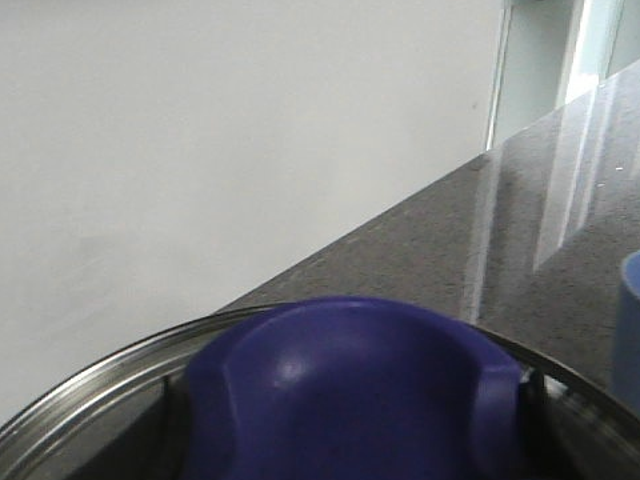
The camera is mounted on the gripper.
Pixel column 262, row 218 — depth? (Unit: cm)
46.9 centimeters
Looking at this photo, what's the depth of pixel column 162, row 127? (Unit: cm)
37.7 centimeters
What depth would a depth sensor at the camera report for pixel column 526, row 404? (Unit: cm)
10.2 centimeters
Depth of pixel column 218, row 352 from the viewer? (Unit: cm)
10.5 centimeters
